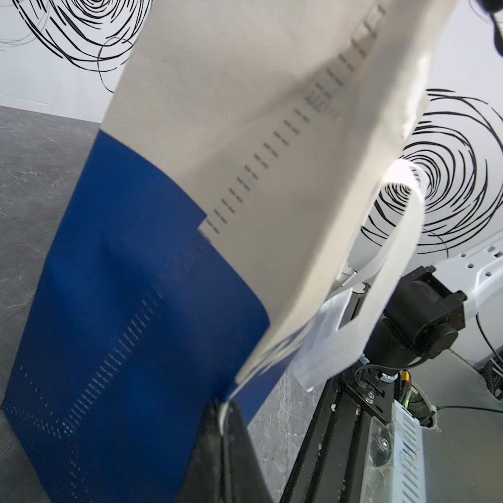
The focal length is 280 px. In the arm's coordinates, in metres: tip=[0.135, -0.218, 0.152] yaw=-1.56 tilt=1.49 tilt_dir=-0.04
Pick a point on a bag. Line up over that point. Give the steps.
Bag: pixel (265, 109)
Where the gripper would land: (220, 413)
Offset right in the image ≈ -0.028 m, after correcting for the viewing angle (in raw pixels, the point is right of the landing spot)
Offset up in the image ≈ 0.035 m
Image right, in the arm's axes = (cos(yaw), sin(yaw)) = (cos(-1.56), sin(-1.56)) = (0.011, -1.000)
Image up, in the arm's axes = (-sin(yaw), cos(yaw)) = (1.000, 0.011)
Move = offset right × image right + offset up × image up = -0.028 × (0.011, -1.000) + 0.035 × (1.000, 0.011) = (0.035, 0.028) m
New position = tip + move = (0.135, -0.218) + (0.035, 0.028) = (0.170, -0.190) m
Length of the move = √(0.035² + 0.028²) = 0.045 m
Lined up already (within 0.02 m)? 0.045 ≥ 0.02, so no
